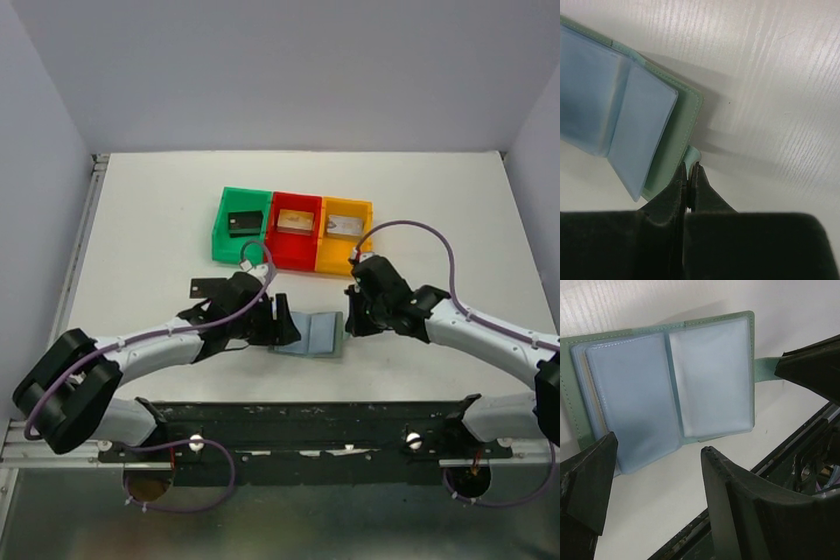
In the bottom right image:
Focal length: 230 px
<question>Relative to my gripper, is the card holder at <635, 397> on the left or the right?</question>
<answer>left</answer>
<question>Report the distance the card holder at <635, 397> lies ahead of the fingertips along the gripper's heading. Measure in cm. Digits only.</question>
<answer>4</answer>
